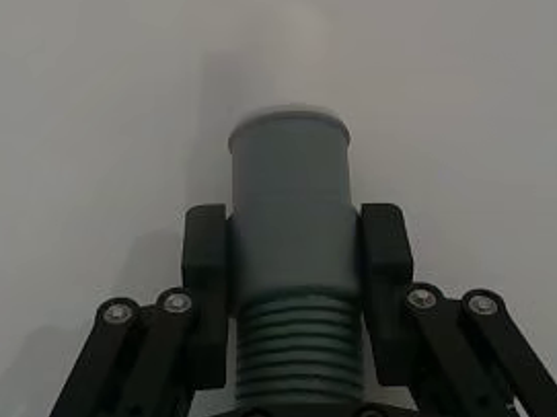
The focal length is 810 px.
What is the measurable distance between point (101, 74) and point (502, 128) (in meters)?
0.095

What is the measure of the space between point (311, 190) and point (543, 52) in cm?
7.4

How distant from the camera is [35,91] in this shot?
18.9 cm

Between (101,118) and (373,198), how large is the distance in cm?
6.5

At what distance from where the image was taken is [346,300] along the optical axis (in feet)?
0.500

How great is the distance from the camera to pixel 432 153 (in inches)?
7.10

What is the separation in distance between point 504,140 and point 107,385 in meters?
0.103

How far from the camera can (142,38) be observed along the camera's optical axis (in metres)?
0.195

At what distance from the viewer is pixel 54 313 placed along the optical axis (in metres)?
0.169

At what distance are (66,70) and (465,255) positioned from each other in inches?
4.01

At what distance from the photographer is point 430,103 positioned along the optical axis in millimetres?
185

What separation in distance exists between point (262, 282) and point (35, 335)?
0.050 m

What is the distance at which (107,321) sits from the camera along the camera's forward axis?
0.476ft

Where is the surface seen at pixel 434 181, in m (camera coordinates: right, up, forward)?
(0.034, 0.006, 0.178)

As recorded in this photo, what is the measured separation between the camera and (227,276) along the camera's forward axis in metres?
0.156

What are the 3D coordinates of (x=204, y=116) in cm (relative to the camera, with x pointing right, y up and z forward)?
(-1.7, 2.2, 18.7)

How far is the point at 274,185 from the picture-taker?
0.527ft

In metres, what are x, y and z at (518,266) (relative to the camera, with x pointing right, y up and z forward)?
(0.050, -0.012, 0.171)
